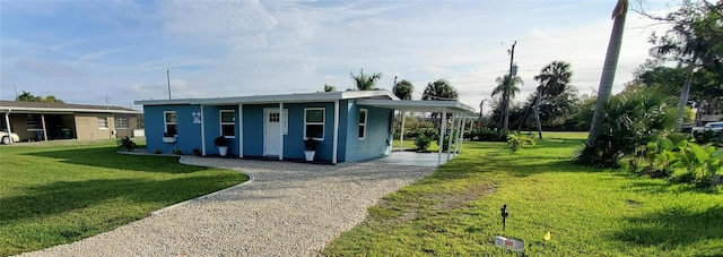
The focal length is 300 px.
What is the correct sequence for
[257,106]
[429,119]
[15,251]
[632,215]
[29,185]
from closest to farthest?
[15,251] → [632,215] → [29,185] → [257,106] → [429,119]

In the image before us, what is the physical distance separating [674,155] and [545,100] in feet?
115

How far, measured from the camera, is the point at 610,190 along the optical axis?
5.73 m

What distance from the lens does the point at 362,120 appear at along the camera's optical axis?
10.6 metres

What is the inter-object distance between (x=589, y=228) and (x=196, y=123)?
41.6 ft

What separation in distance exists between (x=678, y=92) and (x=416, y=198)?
10819 millimetres

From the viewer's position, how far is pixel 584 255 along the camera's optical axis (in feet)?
9.64

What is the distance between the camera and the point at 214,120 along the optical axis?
11.7 meters

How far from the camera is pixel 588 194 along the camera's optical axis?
5492mm

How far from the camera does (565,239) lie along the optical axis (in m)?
3.32

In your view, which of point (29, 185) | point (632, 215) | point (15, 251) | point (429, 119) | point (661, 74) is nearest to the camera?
point (15, 251)

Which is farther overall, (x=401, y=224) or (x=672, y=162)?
(x=672, y=162)

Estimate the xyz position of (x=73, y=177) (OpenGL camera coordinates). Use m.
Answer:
(-6.67, -1.13, -6.98)

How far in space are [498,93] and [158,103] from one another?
3343 cm

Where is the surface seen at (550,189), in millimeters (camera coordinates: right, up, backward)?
(3698, -1192, -5879)

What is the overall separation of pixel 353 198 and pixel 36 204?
196 inches

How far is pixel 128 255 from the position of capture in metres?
3.02

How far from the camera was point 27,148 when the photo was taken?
47.6 feet

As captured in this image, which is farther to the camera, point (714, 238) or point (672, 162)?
point (672, 162)

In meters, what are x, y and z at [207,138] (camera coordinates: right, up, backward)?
(-6.08, -0.40, -11.86)

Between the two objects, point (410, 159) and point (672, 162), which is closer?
point (672, 162)

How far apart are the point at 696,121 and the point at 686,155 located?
4787 centimetres

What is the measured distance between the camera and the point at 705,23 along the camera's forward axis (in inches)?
372
